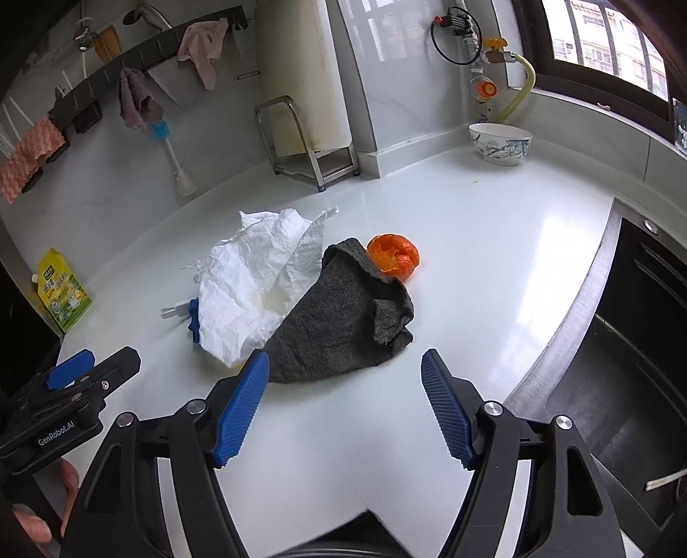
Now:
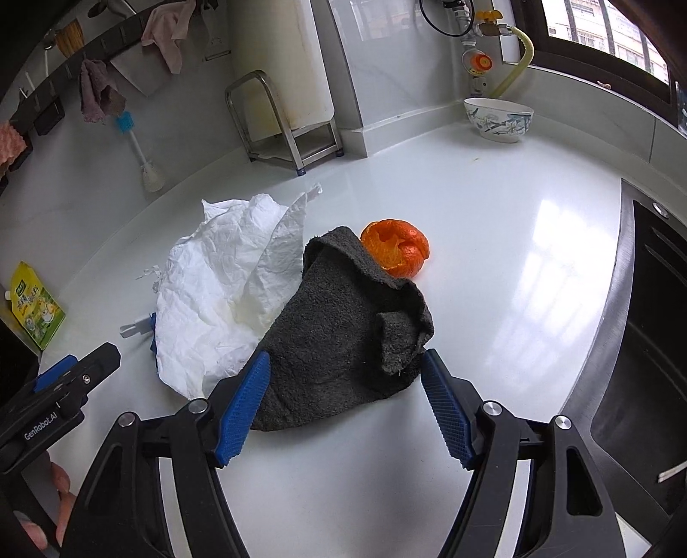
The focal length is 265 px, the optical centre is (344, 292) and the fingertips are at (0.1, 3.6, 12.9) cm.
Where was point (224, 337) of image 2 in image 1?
[256, 318]
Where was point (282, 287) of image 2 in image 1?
[305, 282]
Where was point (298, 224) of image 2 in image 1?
[319, 235]
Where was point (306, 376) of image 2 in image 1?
[319, 340]
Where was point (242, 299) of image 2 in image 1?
[272, 290]
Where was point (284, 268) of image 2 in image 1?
[307, 267]
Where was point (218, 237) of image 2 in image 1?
[253, 241]
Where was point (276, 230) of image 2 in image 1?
[302, 239]
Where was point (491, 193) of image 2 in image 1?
[484, 213]
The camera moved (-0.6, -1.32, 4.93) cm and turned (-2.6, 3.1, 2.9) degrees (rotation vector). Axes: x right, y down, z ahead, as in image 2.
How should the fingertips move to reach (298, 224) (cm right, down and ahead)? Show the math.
Match in image 1: (319, 235)
Lens distortion: small
Corrected for the turn = (319, 235) rotated by (2.6, -3.1, -2.9) degrees = (301, 224)
Shift in x = 301 − 298 = 3 px, too small to triangulate
Depth ≈ 14.3 cm
Right of the camera ≈ -2.6 cm
Down from the camera ≈ -3.8 cm
From the fingertips = (right, down, depth) − fingertips = (-2.6, -3.8, 14.3) − (0.1, 3.6, 12.9) = (-2.7, -7.4, 1.4) cm
Between the fingers? no
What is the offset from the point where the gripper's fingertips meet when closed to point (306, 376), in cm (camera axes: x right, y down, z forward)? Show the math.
Match in image 1: (319, 340)
Lens distortion: small
Corrected for the turn = (319, 340) rotated by (2.6, -3.1, -2.9) degrees = (307, 329)
Shift in y = 329 − 376 = -47 px
Pixels from centre = 329 − 292 = 37 px
Depth = (focal length × move down − pixels from centre × move ahead) / shift = (265 × (-1.32) − 37 × 4.93) / (-47) = (-349.8 − 182.41) / (-47) = -532.21 / (-47) = 11.3 cm
Right of the camera = (x − centre x) × depth / focal length = (306 − 344) × 11.3 / 265 = -1.6 cm
Down from the camera = (y − centre y) × depth / focal length = (376 − 292) × 11.3 / 265 = 3.6 cm
From the fingertips = (right, down, depth) − fingertips = (-1.6, 3.6, 11.3) − (0.1, 3.6, 12.9) = (-1.7, 0.0, -1.6) cm
Between the fingers? yes
